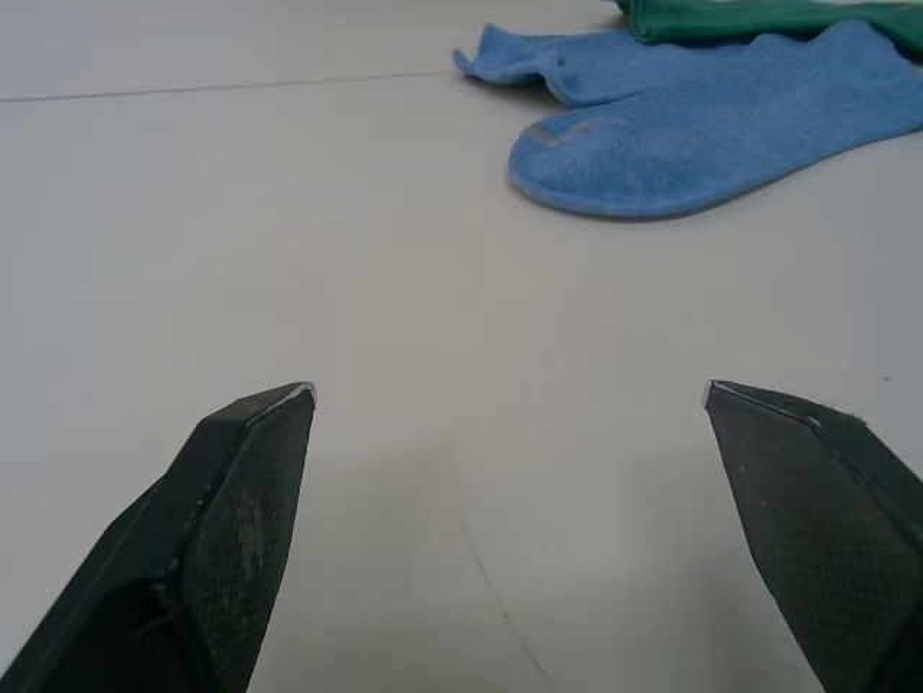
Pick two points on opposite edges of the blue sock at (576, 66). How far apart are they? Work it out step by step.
Physical size ≈ 12.3 cm
Edge pixels: (454, 63), (702, 71)
Size in pixels = √((702 - 454)² + (71 - 63)²) = 248 px
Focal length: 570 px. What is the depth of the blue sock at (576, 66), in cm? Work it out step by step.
Depth = focal length × physical size / size in pixels = 570 × 12.3 / 248 = 28.3 cm
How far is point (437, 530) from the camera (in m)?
0.12
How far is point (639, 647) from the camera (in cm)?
9.6
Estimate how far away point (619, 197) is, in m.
0.19
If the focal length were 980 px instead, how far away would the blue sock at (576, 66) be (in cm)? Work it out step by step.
Depth = focal length × physical size / size in pixels = 980 × 12.3 / 248 = 48.6 cm
